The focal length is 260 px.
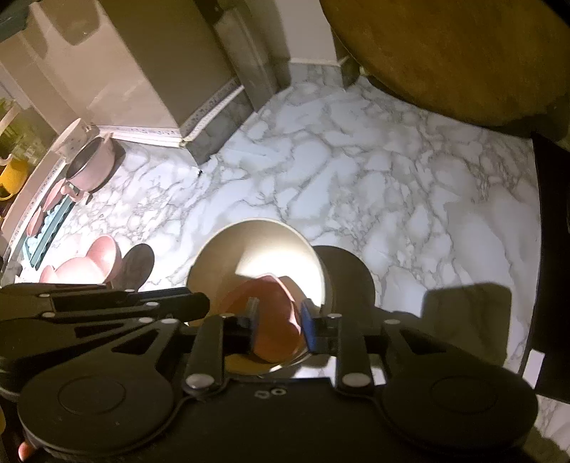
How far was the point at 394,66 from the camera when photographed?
314 millimetres

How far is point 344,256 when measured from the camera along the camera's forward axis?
0.927ft

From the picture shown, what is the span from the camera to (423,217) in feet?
0.91

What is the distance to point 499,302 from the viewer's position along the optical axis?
0.676 feet

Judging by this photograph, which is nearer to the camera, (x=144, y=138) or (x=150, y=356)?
(x=150, y=356)

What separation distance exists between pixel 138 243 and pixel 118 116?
0.28 m

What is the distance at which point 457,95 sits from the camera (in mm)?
289

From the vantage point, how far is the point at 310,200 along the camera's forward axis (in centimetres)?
32.8

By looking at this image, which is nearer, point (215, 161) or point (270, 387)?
point (270, 387)

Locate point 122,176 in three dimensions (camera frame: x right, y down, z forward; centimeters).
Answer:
(-33.8, -14.2, 49.1)

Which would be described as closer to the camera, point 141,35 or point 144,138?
point 141,35

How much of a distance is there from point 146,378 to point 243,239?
16.2 centimetres

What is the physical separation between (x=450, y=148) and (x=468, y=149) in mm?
31

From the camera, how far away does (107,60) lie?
0.26 metres

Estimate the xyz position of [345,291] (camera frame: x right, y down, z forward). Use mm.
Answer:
(67, 50, 265)

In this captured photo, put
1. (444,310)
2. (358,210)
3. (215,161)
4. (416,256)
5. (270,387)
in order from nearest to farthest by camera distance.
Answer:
(270,387) < (444,310) < (416,256) < (358,210) < (215,161)

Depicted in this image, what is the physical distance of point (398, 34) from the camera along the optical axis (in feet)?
0.85

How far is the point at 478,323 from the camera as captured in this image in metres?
0.21

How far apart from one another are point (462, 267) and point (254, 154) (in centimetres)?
32.9

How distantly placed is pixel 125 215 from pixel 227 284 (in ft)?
1.06

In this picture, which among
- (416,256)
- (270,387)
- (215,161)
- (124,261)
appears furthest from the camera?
(215,161)

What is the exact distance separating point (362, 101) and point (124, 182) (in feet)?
1.60

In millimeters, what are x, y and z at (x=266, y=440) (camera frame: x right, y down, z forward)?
(-2, 37, 40)
